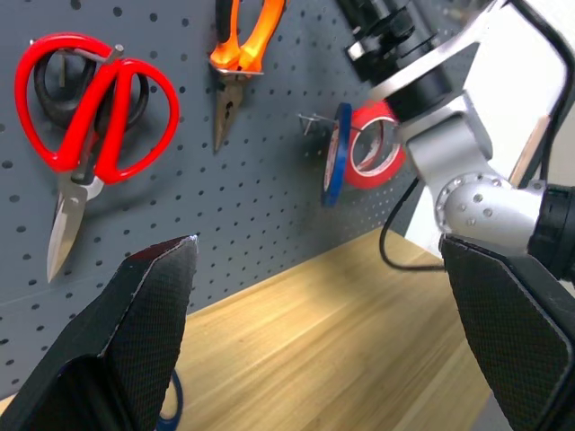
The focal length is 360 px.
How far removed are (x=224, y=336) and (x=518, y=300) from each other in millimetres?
371

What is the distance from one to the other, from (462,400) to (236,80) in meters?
0.408

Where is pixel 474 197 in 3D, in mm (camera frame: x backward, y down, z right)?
(-249, -14, 134)

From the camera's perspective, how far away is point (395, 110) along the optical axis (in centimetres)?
27.5

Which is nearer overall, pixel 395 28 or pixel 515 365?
pixel 515 365

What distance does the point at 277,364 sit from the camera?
382 mm

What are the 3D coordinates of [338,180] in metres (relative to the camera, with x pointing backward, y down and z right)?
(-0.349, -0.036, 0.051)

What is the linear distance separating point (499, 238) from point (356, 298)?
27.7 centimetres

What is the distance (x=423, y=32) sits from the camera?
239 millimetres

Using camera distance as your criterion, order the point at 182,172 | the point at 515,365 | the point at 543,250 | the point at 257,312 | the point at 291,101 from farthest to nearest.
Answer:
the point at 257,312
the point at 291,101
the point at 182,172
the point at 543,250
the point at 515,365

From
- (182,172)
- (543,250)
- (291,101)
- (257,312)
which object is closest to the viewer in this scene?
(543,250)

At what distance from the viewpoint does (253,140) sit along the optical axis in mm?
355

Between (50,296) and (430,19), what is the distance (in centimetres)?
36.2

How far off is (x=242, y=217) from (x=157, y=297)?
326 mm

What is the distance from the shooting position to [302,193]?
45.5cm

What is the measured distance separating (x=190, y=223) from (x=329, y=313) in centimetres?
22.2

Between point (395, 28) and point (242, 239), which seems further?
point (242, 239)

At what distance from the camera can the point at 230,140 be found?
33.5 cm

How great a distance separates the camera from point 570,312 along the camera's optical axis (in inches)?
2.48

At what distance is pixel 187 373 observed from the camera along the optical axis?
353 millimetres

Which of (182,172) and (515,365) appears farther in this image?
(182,172)

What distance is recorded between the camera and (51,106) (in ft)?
0.659

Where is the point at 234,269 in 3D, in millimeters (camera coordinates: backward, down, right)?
(-438, 66, -63)
